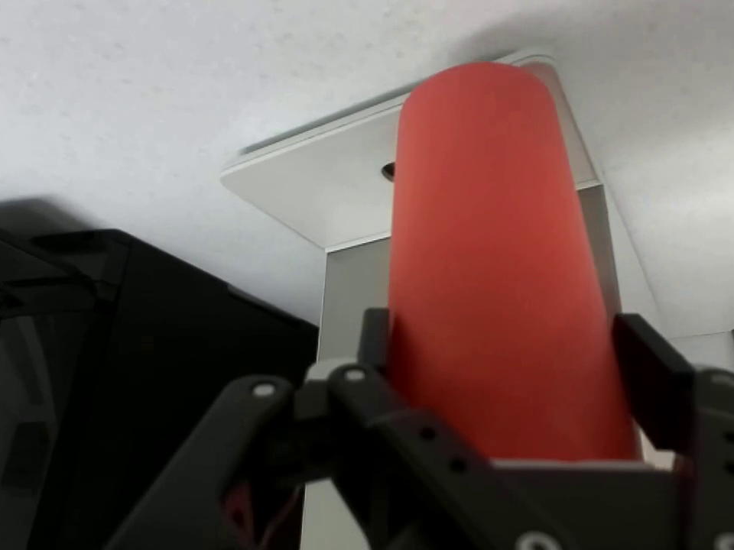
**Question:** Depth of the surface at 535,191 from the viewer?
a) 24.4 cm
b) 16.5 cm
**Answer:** b

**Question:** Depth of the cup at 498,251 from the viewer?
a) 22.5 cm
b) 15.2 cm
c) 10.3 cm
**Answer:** b

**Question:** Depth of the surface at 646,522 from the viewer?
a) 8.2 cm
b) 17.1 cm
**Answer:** a

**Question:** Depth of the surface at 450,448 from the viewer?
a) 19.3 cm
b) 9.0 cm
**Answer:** b

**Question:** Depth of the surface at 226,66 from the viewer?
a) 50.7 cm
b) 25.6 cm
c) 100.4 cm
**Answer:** b

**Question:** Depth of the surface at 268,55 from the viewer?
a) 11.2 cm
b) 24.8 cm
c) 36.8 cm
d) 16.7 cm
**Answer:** b

